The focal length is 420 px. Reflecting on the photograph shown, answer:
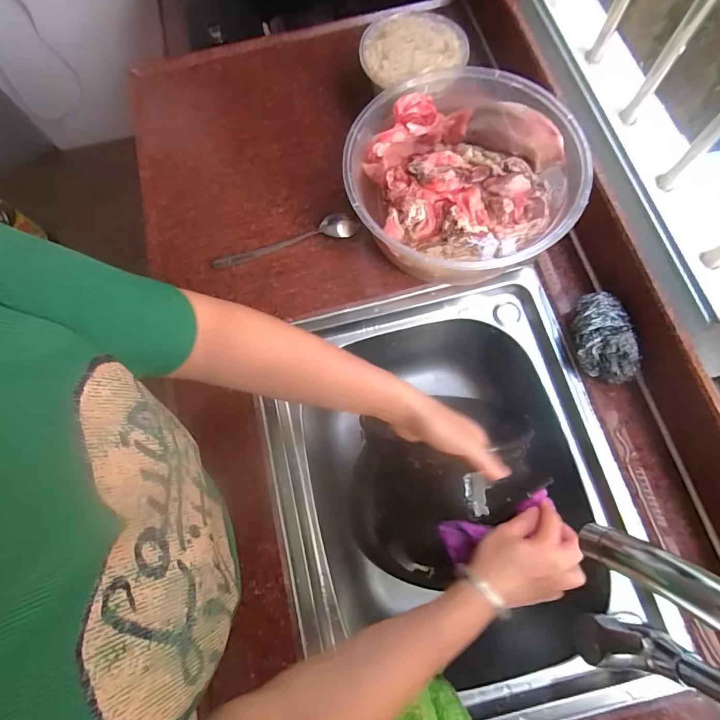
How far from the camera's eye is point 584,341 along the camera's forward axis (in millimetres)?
495

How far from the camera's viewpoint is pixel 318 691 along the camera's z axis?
1.089 ft

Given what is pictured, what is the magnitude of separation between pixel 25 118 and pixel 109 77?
44.6 cm

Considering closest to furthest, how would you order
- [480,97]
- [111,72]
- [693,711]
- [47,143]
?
[693,711] → [480,97] → [111,72] → [47,143]

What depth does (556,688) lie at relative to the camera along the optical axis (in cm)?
43.3

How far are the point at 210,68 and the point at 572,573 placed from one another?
34.76 inches

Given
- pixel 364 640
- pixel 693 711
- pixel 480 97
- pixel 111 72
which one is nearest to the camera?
pixel 364 640

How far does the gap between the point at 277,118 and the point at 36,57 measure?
1.10 meters

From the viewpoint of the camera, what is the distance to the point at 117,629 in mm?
200

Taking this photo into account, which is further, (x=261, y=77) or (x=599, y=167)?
(x=261, y=77)

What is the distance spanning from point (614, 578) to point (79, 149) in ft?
6.67

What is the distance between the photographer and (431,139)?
1.806ft

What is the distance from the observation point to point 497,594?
14.80 inches

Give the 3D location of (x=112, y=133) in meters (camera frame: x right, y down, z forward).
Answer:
(-0.884, -0.808, 1.485)

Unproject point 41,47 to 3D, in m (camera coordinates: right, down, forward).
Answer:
(-0.915, -0.896, 1.194)

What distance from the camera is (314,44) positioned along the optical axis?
0.66m

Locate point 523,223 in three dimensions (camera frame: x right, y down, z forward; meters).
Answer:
(0.193, -0.162, 0.493)

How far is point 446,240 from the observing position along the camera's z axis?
19.69 inches

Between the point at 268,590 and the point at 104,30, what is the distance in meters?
1.49

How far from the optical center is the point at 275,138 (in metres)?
0.66

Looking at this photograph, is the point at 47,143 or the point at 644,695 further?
the point at 47,143

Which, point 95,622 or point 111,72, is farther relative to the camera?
point 111,72

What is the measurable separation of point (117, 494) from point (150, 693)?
9.7cm
